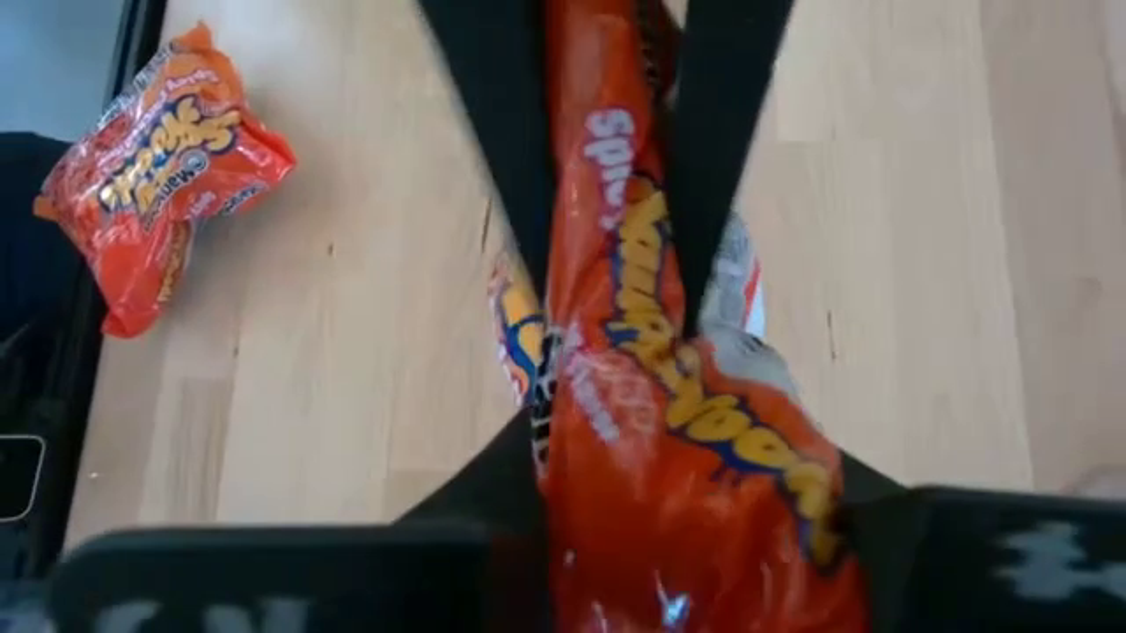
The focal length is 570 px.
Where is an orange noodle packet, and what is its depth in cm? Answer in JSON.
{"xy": [178, 160], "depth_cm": 25.8}
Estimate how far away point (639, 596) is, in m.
0.06
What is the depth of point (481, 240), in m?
0.28
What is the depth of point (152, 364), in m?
0.30
